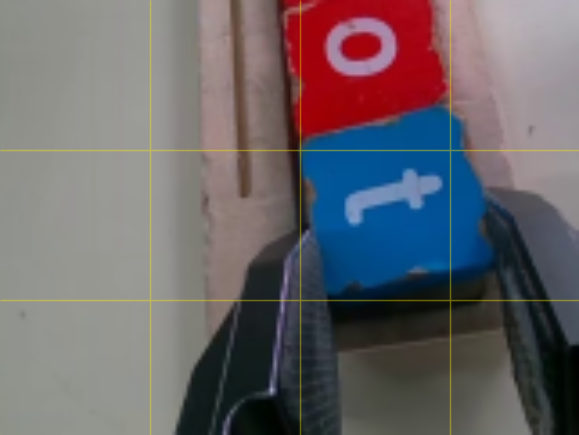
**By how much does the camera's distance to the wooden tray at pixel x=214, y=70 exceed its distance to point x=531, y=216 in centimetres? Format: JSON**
{"answer_cm": 4.2}

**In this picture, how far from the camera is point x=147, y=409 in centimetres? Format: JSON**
{"answer_cm": 10.8}

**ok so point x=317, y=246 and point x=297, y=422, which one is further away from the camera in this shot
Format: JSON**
{"answer": "point x=317, y=246"}

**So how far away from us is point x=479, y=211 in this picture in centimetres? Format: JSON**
{"answer_cm": 9.3}

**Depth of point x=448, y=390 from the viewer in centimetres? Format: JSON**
{"answer_cm": 9.9}

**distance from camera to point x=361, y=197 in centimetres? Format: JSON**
{"answer_cm": 9.8}

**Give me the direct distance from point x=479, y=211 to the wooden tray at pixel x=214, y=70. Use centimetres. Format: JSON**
{"answer_cm": 6.0}

